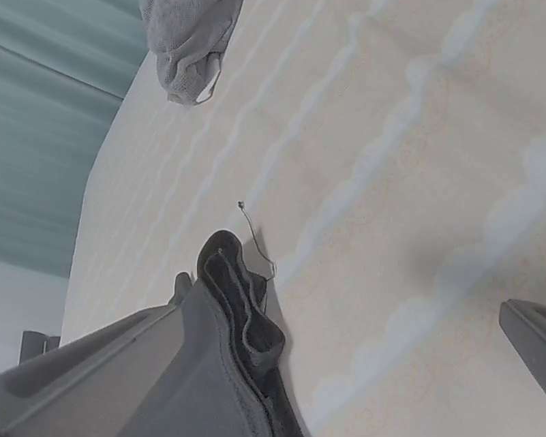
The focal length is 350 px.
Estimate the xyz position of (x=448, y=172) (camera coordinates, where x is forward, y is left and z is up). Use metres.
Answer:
(0.133, -0.072, 0.017)

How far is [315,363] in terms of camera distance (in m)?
0.18

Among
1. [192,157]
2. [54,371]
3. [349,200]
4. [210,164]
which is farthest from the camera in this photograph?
[192,157]

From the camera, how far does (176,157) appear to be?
449 mm

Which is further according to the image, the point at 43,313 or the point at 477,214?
the point at 43,313

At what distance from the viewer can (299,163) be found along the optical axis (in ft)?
0.74

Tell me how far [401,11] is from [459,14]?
0.144 ft

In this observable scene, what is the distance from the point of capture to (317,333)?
18.1cm

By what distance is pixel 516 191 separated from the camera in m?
0.11

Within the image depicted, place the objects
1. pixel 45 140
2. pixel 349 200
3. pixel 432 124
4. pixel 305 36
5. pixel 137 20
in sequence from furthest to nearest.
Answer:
1. pixel 45 140
2. pixel 137 20
3. pixel 305 36
4. pixel 349 200
5. pixel 432 124

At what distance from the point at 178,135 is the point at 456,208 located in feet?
1.36

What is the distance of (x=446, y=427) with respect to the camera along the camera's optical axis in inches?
4.45

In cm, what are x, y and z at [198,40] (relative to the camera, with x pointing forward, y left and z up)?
(41.2, 10.1, 22.0)

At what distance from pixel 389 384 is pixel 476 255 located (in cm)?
6.4

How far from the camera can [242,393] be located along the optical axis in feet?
0.65

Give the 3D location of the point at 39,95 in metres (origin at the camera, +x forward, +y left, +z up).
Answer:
(1.530, 1.169, 0.534)

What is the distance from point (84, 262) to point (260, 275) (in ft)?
2.88

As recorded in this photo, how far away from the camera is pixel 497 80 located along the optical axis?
11.8cm

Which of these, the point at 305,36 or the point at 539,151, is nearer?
the point at 539,151

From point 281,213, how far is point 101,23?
1599 millimetres

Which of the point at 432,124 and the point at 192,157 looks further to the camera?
the point at 192,157

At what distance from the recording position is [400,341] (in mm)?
138

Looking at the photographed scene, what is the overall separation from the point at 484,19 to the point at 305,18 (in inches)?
6.97
